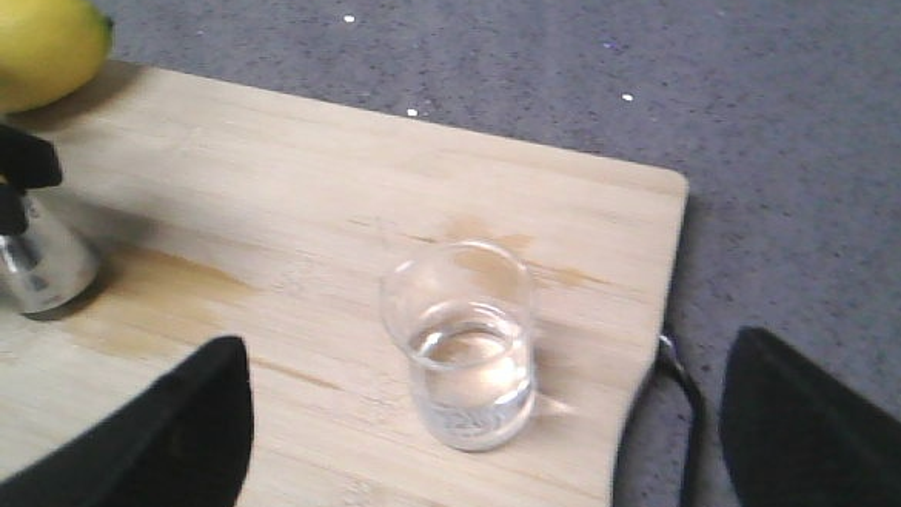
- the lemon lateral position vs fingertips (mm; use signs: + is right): -211
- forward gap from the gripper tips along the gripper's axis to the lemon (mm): 275
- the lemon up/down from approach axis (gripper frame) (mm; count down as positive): -7
